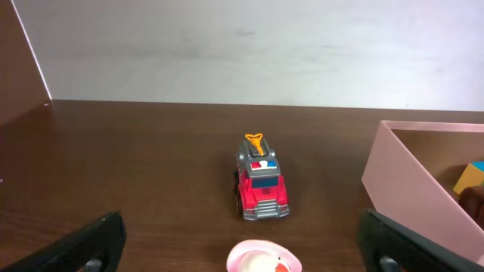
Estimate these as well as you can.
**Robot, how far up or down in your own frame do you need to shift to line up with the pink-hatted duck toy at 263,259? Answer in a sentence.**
In the wrist camera image, the vertical offset of the pink-hatted duck toy at 263,259 from the gripper's pointing line is 11.7cm down.

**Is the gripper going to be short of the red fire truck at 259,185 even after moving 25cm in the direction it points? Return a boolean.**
False

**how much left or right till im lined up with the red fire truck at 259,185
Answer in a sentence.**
Centering the tool tip on the red fire truck at 259,185 calls for a sideways translation of 2.1cm to the right.

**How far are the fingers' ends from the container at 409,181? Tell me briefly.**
Straight-line range from the fingertips to the container at 409,181: 23.4cm.

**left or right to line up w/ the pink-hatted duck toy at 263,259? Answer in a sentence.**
The pink-hatted duck toy at 263,259 lies to the gripper's right.

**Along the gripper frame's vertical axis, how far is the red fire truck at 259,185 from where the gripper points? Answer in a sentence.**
The TCP, moving up or down in the end effector's frame to center on the red fire truck at 259,185, needs to go 11.2cm down.

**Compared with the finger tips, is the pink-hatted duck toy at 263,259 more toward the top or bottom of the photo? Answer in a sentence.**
The pink-hatted duck toy at 263,259 is nearer the bottom of the photo than the finger tips.

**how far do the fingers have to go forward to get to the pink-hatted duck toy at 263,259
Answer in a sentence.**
The gripper's remaining advance to be level with the pink-hatted duck toy at 263,259 is 7.3cm.

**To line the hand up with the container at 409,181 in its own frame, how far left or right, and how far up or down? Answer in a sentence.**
The alignment correction needed for the container at 409,181 in the gripper frame is 17.3cm to the right and 8.1cm down.

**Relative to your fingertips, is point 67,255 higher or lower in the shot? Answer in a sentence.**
In the shot, point 67,255 appears lower than the fingertips.

